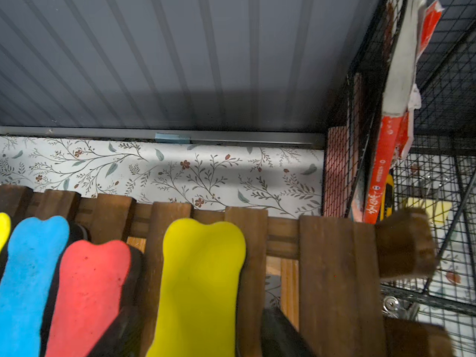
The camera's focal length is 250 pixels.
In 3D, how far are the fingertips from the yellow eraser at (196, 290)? ~0.014 metres.
